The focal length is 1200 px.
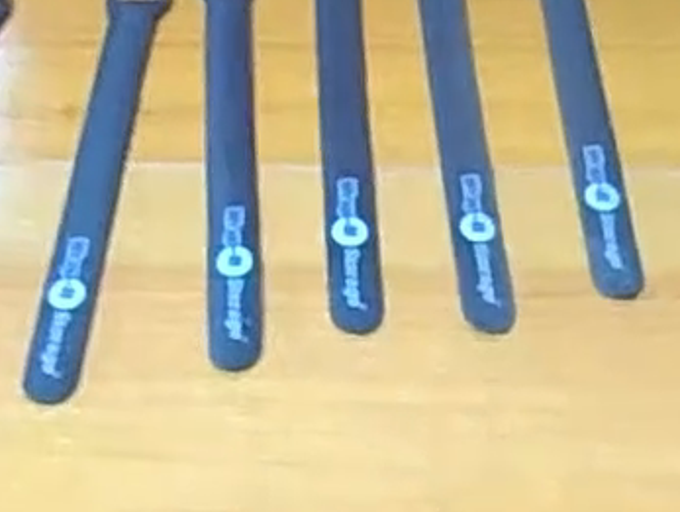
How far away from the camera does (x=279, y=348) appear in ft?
1.390

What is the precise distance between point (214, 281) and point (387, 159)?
0.277 feet

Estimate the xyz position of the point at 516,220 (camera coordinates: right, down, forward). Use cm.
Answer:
(6.6, -1.3, 44.9)

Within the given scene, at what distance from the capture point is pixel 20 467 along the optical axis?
0.404 meters

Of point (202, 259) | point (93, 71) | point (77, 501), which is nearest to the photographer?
point (77, 501)

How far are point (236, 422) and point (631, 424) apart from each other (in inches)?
5.32

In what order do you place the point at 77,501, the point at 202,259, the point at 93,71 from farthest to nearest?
the point at 93,71, the point at 202,259, the point at 77,501

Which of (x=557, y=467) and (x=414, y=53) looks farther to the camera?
(x=414, y=53)

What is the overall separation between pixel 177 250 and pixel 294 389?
0.236 feet

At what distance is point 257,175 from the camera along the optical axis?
46.5cm

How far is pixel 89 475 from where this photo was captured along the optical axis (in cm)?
40.3

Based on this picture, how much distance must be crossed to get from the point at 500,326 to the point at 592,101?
111 mm

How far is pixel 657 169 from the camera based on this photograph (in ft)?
1.514

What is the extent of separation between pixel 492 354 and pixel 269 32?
0.173 metres

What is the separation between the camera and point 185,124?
1.574ft

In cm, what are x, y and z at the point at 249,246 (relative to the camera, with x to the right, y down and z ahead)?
(-3.3, -0.4, 44.6)

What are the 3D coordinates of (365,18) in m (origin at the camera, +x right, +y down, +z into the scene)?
(0.011, -0.100, 0.506)

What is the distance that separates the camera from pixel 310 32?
19.80 inches

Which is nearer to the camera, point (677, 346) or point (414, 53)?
point (677, 346)

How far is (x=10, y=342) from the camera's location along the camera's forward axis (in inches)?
16.77

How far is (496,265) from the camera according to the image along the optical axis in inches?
17.23

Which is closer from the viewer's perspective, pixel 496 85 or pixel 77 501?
pixel 77 501
